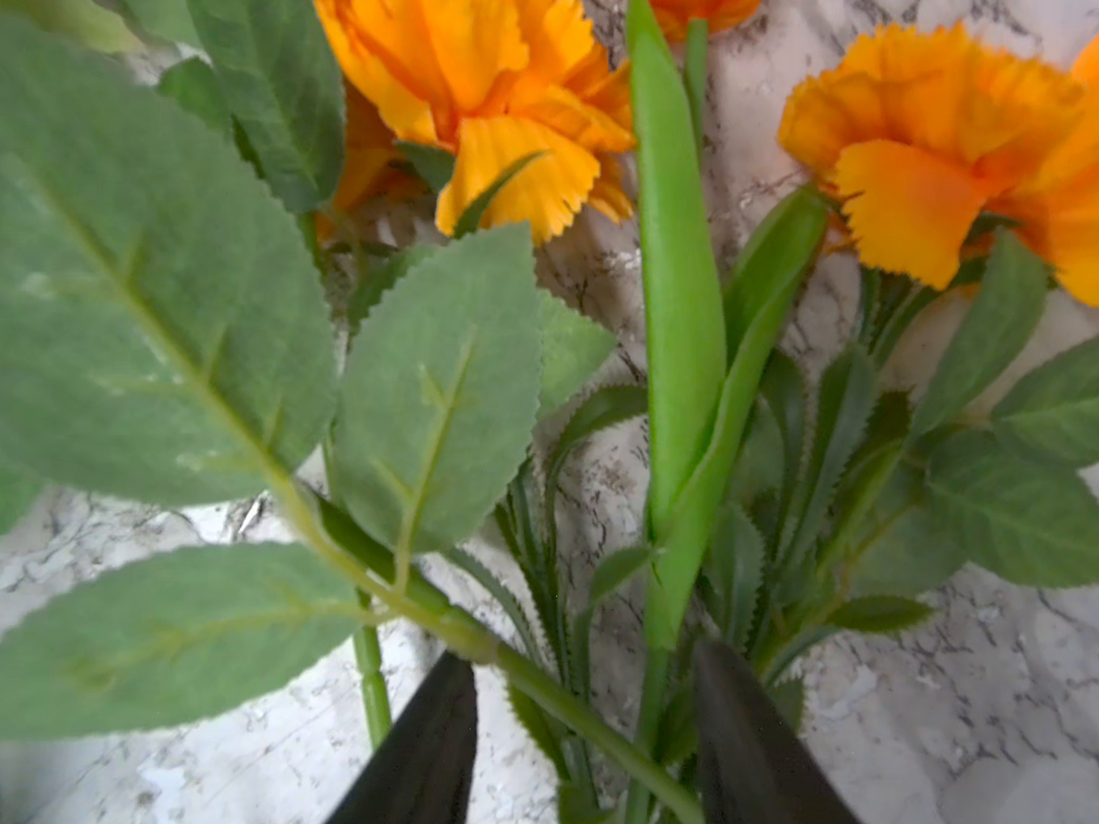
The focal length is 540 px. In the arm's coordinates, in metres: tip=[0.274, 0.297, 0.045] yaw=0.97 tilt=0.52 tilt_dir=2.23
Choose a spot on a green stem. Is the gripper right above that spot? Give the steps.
Green stem: at (367, 683)
Spot straight below the gripper: (555, 618)
Offset right in the image ~ -0.041 m
Offset up in the image ~ -0.013 m
Image right, in the arm's axes = (cos(yaw), sin(yaw)) = (cos(0.97), sin(0.97)) = (0.565, 0.825)
Image up, in the arm's axes = (-sin(yaw), cos(yaw)) = (-0.825, 0.565)
Move = offset right * image right + offset up * image up = -0.041 * (0.565, 0.825) + (-0.013) * (-0.825, 0.565) = (-0.012, -0.041) m
Goal = tip + move = (0.274, 0.297) + (-0.012, -0.041) = (0.262, 0.256) m
Distance to move = sqrt((-0.012)**2 + (-0.041)**2) = 0.043 m
Lined up (within 0.02 m)? 0.043 >= 0.02, so no
